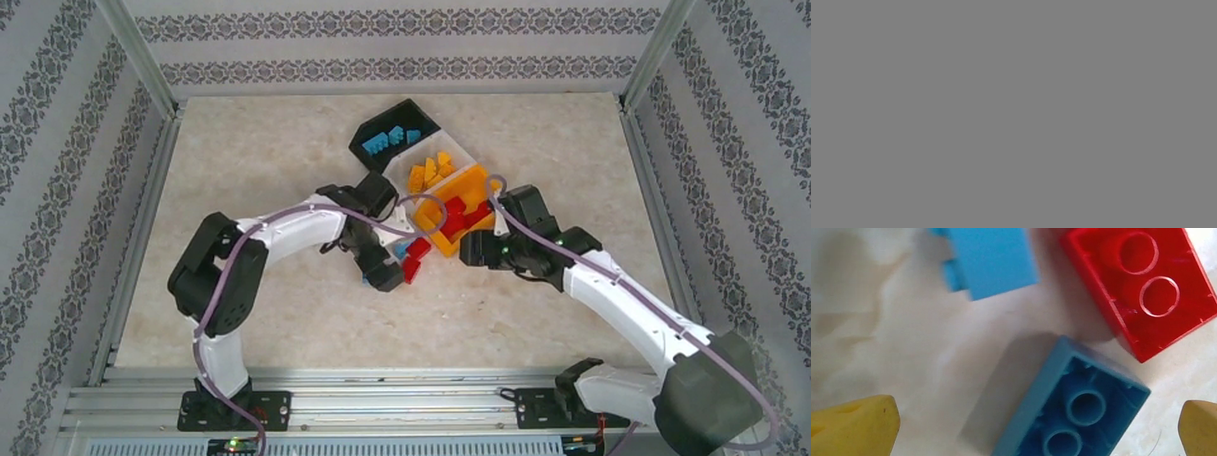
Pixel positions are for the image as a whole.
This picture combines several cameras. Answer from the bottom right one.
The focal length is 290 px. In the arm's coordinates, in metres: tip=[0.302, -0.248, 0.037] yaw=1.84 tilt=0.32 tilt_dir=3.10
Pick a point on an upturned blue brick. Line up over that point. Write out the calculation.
Upturned blue brick: pixel (1064, 422)
Where the gripper would land: (1038, 408)
Gap right in the image ≈ 0.009 m
Gap up in the image ≈ -0.006 m
Image right, in the arm's axes = (cos(yaw), sin(yaw)) = (cos(1.84), sin(1.84)) = (-0.266, 0.964)
Image up, in the arm's axes = (-sin(yaw), cos(yaw)) = (-0.964, -0.266)
Move = gap right * image right + gap up * image up = 0.009 * (-0.266, 0.964) + (-0.006) * (-0.964, -0.266) = (0.003, 0.010) m
Target = tip + move = (0.302, -0.248) + (0.003, 0.010) = (0.305, -0.238) m
Distance to move = sqrt(0.003^2 + 0.010^2) = 0.010 m
Already lined up (within 0.02 m)? 0.010 < 0.02, so yes
